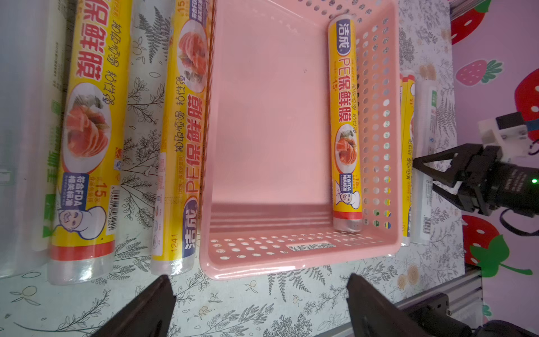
**Question:** the basket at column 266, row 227 less than 70mm from the end effector fingertips
Write 1 for yes and 0 for no.
**Answer:** 0

